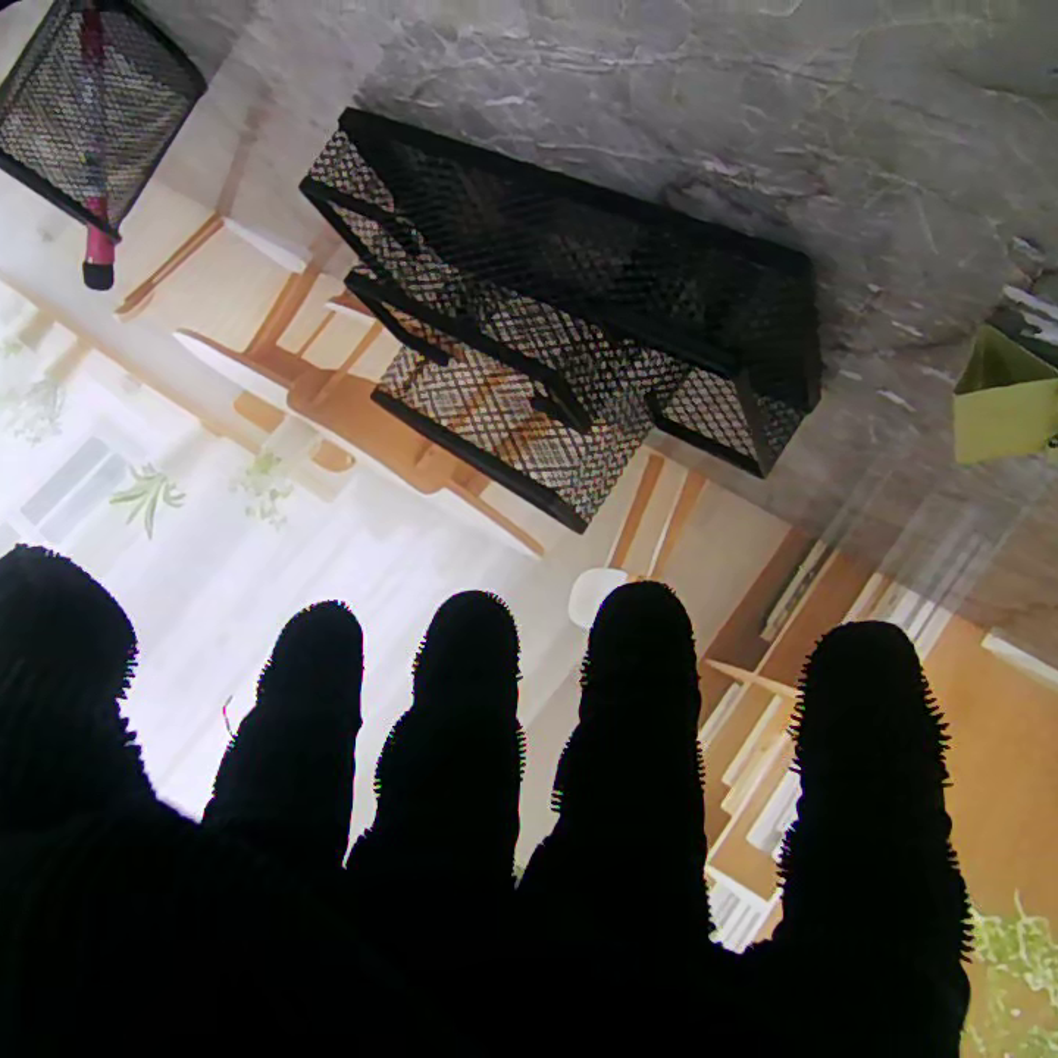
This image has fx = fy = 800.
Set the gripper width for the organizer: how wide is it (cm)?

approximately 11.7 cm

The organizer: how long (cm)?

approximately 18.6 cm

Which is further off, the yellow-green binder clip or the organizer?

the organizer

